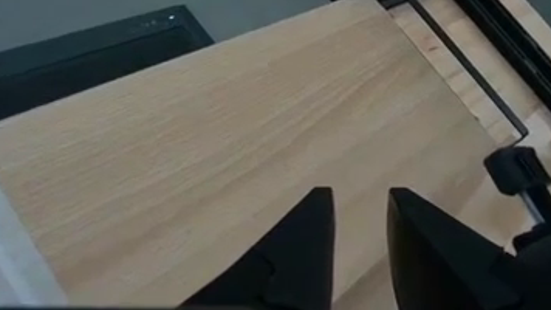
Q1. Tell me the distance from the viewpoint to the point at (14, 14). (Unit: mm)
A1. 1516 mm

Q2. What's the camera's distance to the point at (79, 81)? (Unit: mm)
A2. 879 mm

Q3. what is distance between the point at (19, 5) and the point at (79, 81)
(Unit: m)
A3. 0.844 m

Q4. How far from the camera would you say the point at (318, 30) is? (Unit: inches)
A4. 16.8 in

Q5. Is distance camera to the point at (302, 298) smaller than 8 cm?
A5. yes

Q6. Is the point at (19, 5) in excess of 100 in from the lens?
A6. no

